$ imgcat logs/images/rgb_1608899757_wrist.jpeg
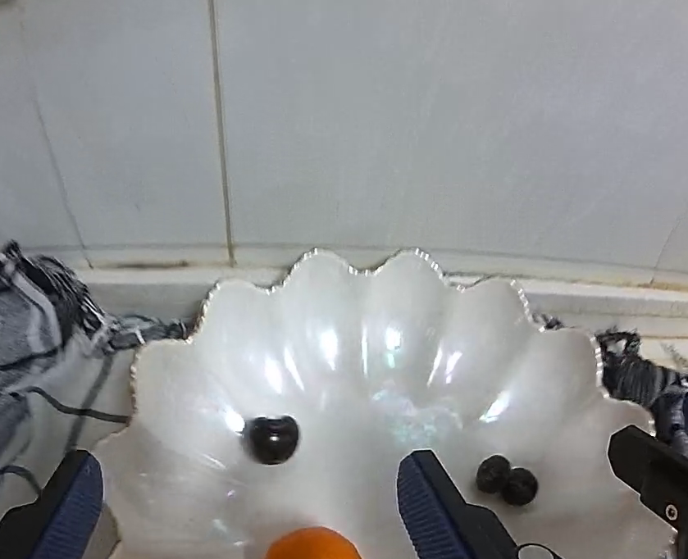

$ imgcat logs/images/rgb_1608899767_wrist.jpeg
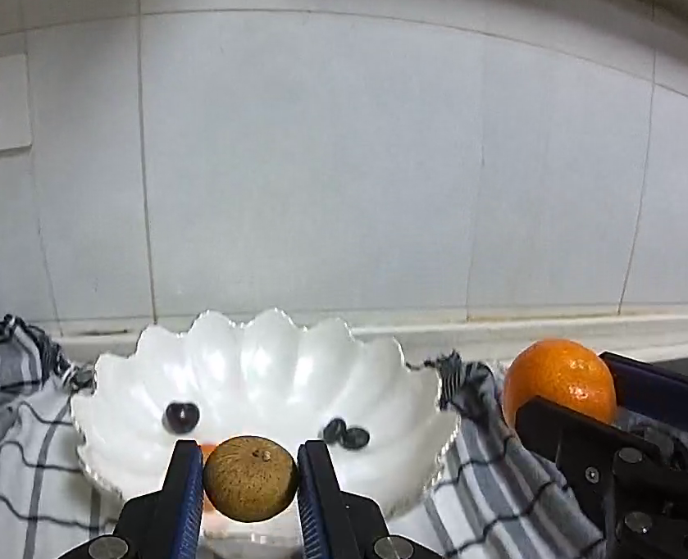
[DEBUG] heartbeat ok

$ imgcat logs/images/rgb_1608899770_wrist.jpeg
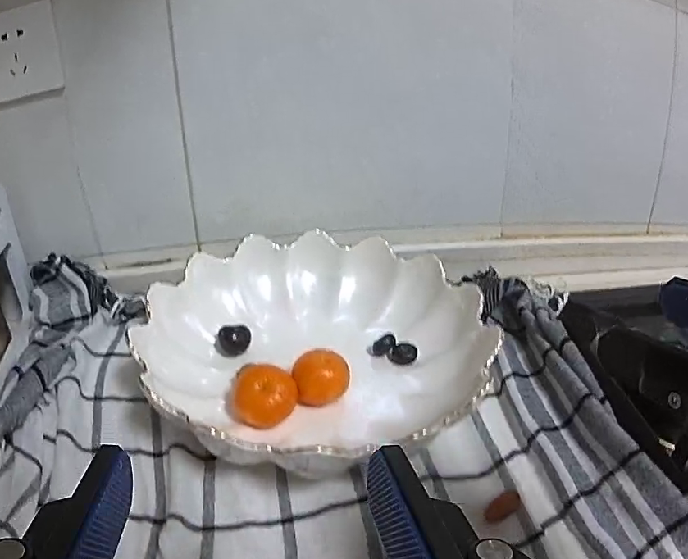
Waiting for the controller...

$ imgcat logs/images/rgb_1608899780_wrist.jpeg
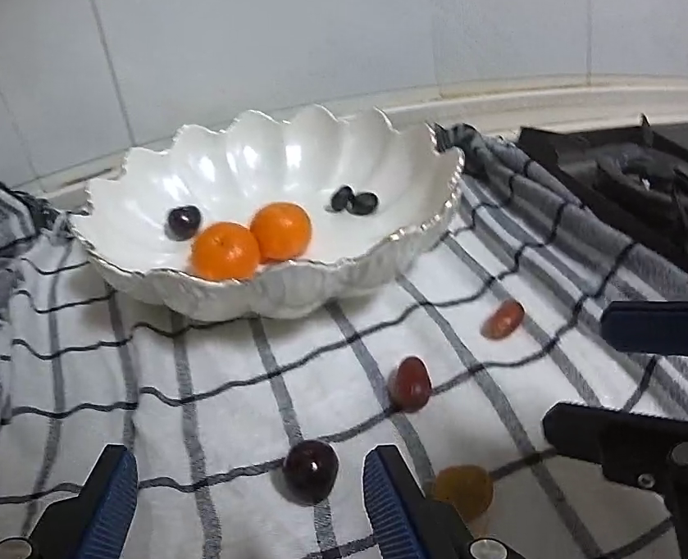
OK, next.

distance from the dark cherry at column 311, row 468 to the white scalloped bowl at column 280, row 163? 12.9 in
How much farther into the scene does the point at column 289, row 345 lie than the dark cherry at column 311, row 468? 3.7 in
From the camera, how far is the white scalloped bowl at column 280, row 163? 18.4 in
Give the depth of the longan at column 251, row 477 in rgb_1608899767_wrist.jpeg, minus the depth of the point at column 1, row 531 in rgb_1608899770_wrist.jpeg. -5.6 in
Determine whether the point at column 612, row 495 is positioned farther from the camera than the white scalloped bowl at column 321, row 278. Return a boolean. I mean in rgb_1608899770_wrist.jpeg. false
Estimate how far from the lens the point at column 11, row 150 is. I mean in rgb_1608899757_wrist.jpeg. 10.2 in
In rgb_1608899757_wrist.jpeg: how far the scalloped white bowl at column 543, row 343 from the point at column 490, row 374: 1.6 in
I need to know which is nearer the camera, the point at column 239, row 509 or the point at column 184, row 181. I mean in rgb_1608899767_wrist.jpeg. the point at column 239, row 509
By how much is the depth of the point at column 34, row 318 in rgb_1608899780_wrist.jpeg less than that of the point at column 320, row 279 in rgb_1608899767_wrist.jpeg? 7.0 in
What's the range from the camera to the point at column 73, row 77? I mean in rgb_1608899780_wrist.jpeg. 15.7 in
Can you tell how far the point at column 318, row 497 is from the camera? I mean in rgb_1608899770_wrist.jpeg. 12.3 in
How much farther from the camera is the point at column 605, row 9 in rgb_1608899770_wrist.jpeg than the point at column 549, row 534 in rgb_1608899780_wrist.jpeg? 10.4 in
